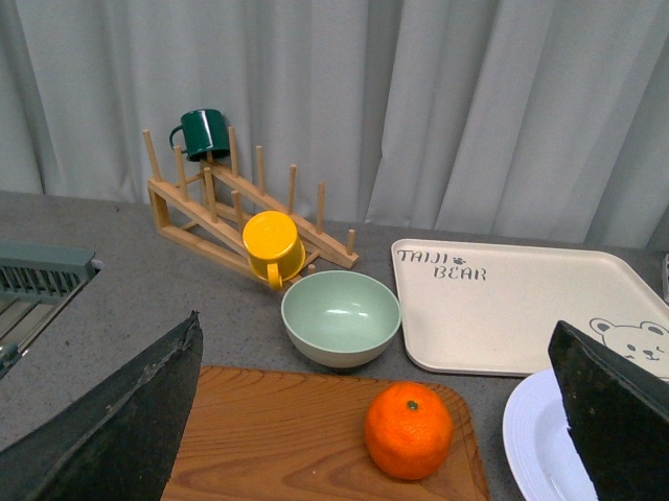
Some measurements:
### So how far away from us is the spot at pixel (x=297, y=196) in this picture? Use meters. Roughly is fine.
about 0.73 m

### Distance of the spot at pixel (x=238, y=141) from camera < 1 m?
yes

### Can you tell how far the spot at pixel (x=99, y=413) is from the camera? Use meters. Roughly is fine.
about 0.07 m

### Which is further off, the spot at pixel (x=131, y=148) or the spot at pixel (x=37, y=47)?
the spot at pixel (x=131, y=148)

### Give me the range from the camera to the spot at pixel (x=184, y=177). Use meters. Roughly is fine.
about 0.61 m

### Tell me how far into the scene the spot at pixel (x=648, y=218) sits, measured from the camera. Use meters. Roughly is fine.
about 0.72 m

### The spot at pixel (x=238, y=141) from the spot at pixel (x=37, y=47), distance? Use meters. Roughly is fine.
about 0.32 m

